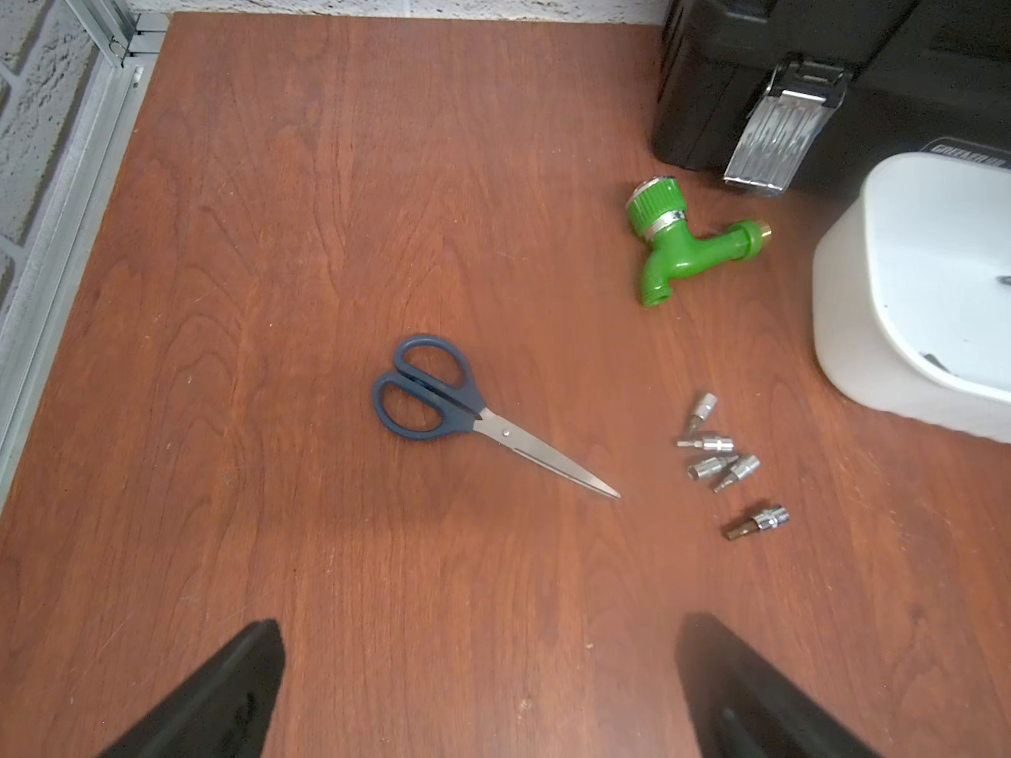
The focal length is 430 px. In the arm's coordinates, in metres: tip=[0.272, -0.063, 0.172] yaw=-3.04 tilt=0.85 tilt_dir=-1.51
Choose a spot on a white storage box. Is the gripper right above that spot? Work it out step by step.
White storage box: at (942, 345)
Where the gripper would land: (473, 595)
Gap right in the image ≈ 0.338 m
Gap up in the image ≈ 0.151 m
Image right, in the arm's axes = (cos(yaw), sin(yaw)) = (cos(-3.04), sin(-3.04)) = (-0.995, -0.101)
Image up, in the arm's axes = (-sin(yaw), cos(yaw)) = (0.101, -0.995)
Move = gap right * image right + gap up * image up = 0.338 * (-0.995, -0.101) + 0.151 * (0.101, -0.995) = (-0.321, -0.184) m
New position = tip + move = (0.272, -0.063) + (-0.321, -0.184) = (-0.049, -0.247) m
Distance to move = sqrt((-0.321)^2 + (-0.184)^2) = 0.370 m
Lined up (within 0.02 m)? 0.370 >= 0.02, so no
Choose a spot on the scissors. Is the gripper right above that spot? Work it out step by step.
Scissors: at (462, 406)
Where the gripper would land: (473, 595)
Gap right in the image ≈ -0.007 m
Gap up in the image ≈ 0.105 m
Image right, in the arm's axes = (cos(yaw), sin(yaw)) = (cos(-3.04), sin(-3.04)) = (-0.995, -0.101)
Image up, in the arm's axes = (-sin(yaw), cos(yaw)) = (0.101, -0.995)
Move = gap right * image right + gap up * image up = -0.007 * (-0.995, -0.101) + 0.105 * (0.101, -0.995) = (0.018, -0.104) m
New position = tip + move = (0.272, -0.063) + (0.018, -0.104) = (0.290, -0.167) m
Distance to move = sqrt(0.018^2 + (-0.104)^2) = 0.106 m
Lined up (within 0.02 m)? 0.106 >= 0.02, so no
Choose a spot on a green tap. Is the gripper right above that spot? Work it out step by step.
Green tap: at (680, 256)
Where the gripper would land: (473, 595)
Gap right in the image ≈ 0.147 m
Gap up in the image ≈ 0.206 m
Image right, in the arm's axes = (cos(yaw), sin(yaw)) = (cos(-3.04), sin(-3.04)) = (-0.995, -0.101)
Image up, in the arm's axes = (-sin(yaw), cos(yaw)) = (0.101, -0.995)
Move = gap right * image right + gap up * image up = 0.147 * (-0.995, -0.101) + 0.206 * (0.101, -0.995) = (-0.125, -0.220) m
New position = tip + move = (0.272, -0.063) + (-0.125, -0.220) = (0.147, -0.283) m
Distance to move = sqrt((-0.125)^2 + (-0.220)^2) = 0.253 m
Lined up (within 0.02 m)? 0.253 >= 0.02, so no
